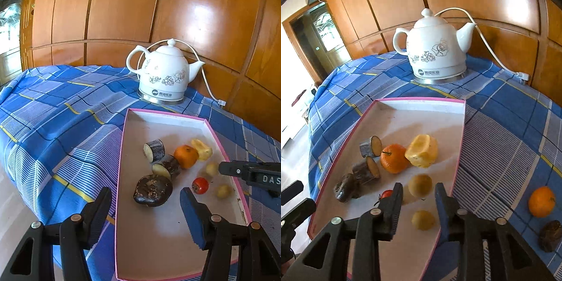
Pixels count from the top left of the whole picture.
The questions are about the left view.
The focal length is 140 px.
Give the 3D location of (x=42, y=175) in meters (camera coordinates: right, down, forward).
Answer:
(-0.151, 0.049, 0.176)

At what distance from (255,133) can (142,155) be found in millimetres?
452

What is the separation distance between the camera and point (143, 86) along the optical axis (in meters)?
0.414

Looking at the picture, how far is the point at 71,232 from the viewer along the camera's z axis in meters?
0.057

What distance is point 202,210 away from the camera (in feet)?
0.253

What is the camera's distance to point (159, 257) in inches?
4.95

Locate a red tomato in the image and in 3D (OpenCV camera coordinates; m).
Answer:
[200,185], at (0.086, 0.064, 0.186)

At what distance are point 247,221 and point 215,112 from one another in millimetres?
380

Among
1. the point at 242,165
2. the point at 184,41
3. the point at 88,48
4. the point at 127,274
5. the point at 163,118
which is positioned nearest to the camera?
the point at 127,274

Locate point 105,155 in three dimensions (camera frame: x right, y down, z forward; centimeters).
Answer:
(-5.6, 2.2, 22.1)

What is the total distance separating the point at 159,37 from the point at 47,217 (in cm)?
65.7

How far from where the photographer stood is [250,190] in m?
0.215

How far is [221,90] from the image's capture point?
0.480m

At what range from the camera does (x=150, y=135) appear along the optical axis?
11.38 inches

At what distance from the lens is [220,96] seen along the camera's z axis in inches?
19.51

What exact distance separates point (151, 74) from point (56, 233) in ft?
1.309

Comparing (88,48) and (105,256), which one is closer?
(105,256)

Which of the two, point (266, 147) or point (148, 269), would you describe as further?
point (266, 147)
